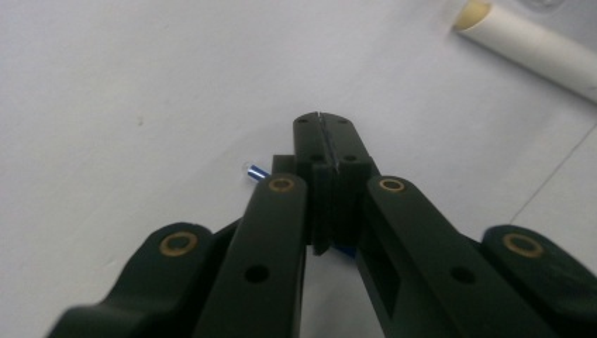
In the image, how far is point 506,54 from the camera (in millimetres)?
112

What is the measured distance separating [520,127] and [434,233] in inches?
3.04

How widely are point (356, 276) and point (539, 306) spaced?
6.1cm

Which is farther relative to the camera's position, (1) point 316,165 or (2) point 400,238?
(1) point 316,165

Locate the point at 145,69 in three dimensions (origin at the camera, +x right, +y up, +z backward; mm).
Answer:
(-60, 39, -119)

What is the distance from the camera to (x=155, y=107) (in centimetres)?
11.7

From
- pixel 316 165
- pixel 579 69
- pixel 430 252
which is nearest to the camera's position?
pixel 430 252

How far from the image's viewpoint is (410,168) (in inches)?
4.40

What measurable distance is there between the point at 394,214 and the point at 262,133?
0.06 meters

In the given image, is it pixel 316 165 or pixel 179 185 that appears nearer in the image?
pixel 316 165

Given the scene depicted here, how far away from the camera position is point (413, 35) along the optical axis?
11.8 cm

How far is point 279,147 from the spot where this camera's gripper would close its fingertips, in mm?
14

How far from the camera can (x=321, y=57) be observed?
11.8 cm

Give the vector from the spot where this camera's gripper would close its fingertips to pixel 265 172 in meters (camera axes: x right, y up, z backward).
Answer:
(-0.017, -0.006, -0.006)

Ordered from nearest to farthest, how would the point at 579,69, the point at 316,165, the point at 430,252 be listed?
the point at 430,252
the point at 316,165
the point at 579,69

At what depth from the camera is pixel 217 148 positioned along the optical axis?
0.12 meters

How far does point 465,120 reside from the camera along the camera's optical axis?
11.3cm

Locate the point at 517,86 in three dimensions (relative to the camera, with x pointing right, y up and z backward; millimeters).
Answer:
(82, 31, -114)

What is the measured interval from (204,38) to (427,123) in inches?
3.62

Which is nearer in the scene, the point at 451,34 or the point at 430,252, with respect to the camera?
the point at 430,252

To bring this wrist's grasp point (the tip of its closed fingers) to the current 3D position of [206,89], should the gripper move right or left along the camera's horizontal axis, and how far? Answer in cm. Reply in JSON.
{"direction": "left", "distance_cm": 4.0}

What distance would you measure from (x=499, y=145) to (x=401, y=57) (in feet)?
0.16

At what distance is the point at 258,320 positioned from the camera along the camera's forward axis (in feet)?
0.15

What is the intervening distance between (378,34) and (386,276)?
9.0 centimetres

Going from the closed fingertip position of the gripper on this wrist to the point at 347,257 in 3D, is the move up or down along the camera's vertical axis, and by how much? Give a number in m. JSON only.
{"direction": "down", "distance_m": 0.036}

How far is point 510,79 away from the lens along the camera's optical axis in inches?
4.50

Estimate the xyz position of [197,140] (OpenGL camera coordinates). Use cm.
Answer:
(-3.8, 1.1, -11.5)
